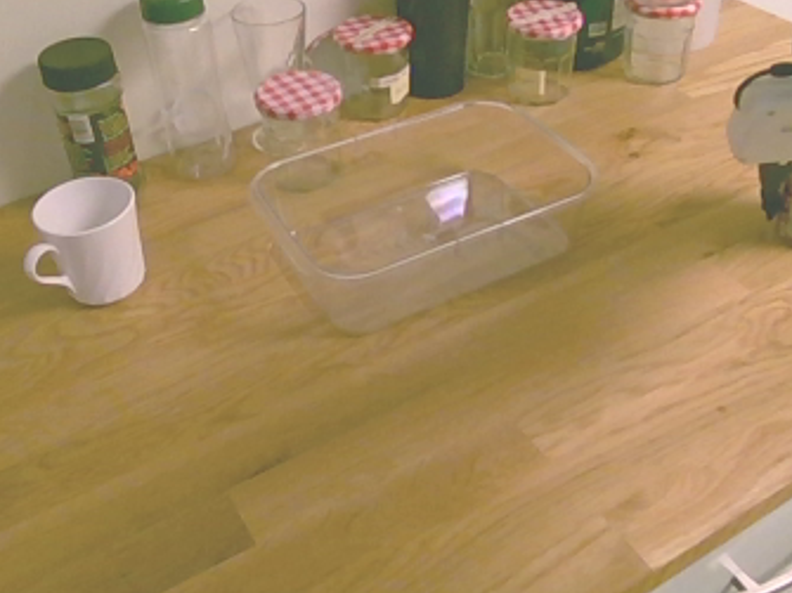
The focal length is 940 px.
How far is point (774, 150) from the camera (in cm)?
72.9
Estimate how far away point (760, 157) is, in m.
0.735
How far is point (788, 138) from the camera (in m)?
0.717
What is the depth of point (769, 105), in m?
0.687
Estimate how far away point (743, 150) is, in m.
0.728
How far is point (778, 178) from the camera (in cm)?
77.0
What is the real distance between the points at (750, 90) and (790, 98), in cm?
2.8
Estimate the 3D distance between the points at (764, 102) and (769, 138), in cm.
4.0
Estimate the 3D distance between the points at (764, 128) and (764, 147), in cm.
2.4
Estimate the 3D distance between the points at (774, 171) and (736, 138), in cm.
6.2
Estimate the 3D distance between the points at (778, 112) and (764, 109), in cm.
1.1
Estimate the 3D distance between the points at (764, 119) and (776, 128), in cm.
1.7
